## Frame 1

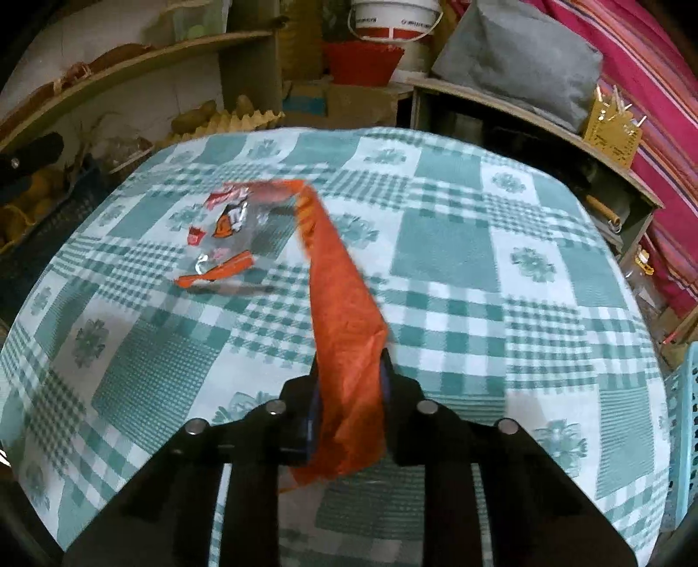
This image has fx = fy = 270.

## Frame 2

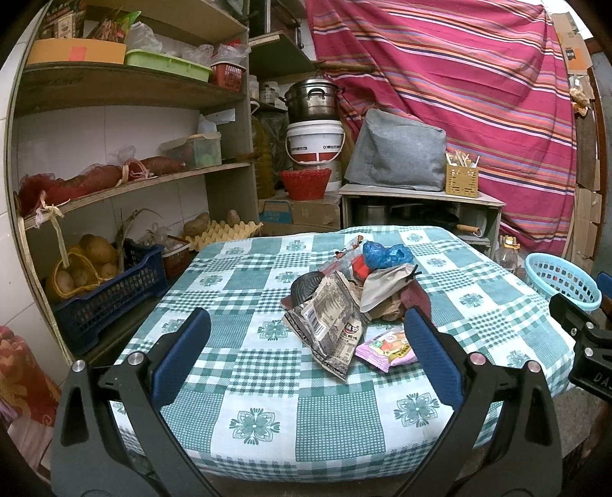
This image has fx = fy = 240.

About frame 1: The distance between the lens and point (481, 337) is 14 centimeters.
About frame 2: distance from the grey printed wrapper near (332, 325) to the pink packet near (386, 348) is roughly 7 centimeters
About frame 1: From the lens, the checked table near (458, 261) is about 18 centimeters away.
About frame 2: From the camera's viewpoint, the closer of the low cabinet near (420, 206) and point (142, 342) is point (142, 342).
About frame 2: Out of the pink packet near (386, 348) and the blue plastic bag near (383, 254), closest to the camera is the pink packet.
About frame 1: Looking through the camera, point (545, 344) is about 14 centimeters away.
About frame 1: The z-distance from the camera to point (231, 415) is 11 centimeters.
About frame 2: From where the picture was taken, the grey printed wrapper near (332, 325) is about 25 centimeters away.
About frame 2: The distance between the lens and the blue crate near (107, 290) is 37 centimeters.
